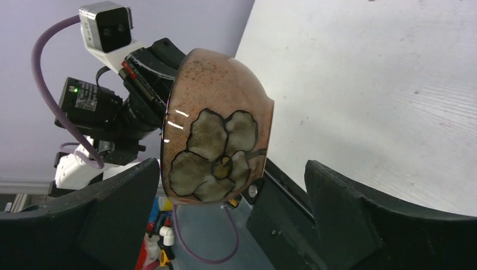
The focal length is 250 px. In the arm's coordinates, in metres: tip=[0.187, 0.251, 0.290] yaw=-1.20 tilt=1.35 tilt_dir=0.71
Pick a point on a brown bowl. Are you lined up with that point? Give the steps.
Brown bowl: pixel (217, 119)
Where the gripper would land if lowered straight down: (423, 186)
Error right in the picture ~ 0.000 m
Error up in the picture ~ 0.027 m
Picture right, in the arm's axes = (cos(yaw), sin(yaw)) = (cos(-1.20), sin(-1.20)) = (0.362, -0.932)
Picture up, in the arm's axes = (-sin(yaw), cos(yaw)) = (0.932, 0.362)
Move = error right * picture right + error up * picture up = 0.000 * (0.362, -0.932) + 0.027 * (0.932, 0.362) = (0.025, 0.010) m
New position = tip + move = (0.187, 0.251) + (0.025, 0.010) = (0.212, 0.261) m
Length of the move = sqrt(0.025**2 + 0.010**2) = 0.027 m
Lined up (within 0.02 m)? 0.027 >= 0.02, so no
